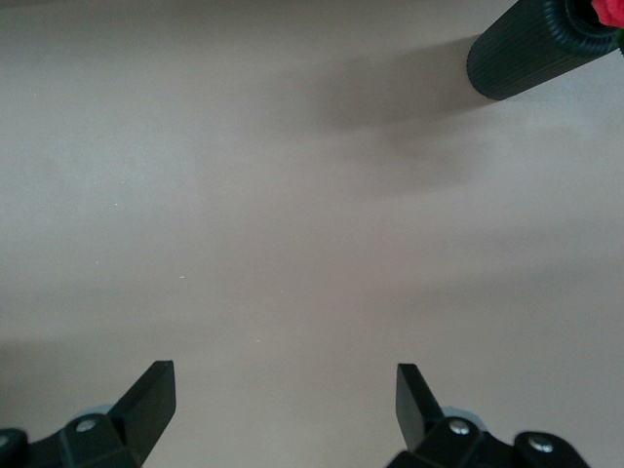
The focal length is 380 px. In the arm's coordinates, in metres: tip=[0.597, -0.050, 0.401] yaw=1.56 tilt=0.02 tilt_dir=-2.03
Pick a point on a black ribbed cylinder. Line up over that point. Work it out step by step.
Black ribbed cylinder: pixel (544, 38)
Where the gripper would land: (309, 246)
Offset right in the picture ≈ 0.237 m
Offset up in the picture ≈ 0.226 m
Picture right, in the arm's axes = (cos(yaw), sin(yaw)) = (cos(1.56), sin(1.56)) = (0.011, 1.000)
Picture up, in the arm's axes = (-sin(yaw), cos(yaw)) = (-1.000, 0.011)
Move = offset right × picture right + offset up × picture up = 0.237 × (0.011, 1.000) + 0.226 × (-1.000, 0.011) = (-0.223, 0.239) m
Target = tip + move = (0.597, -0.050) + (-0.223, 0.239) = (0.374, 0.189) m
Length of the move = √((-0.223)² + 0.239²) = 0.327 m
Lined up before moving (within 0.02 m)? 0.327 ≥ 0.02, so no
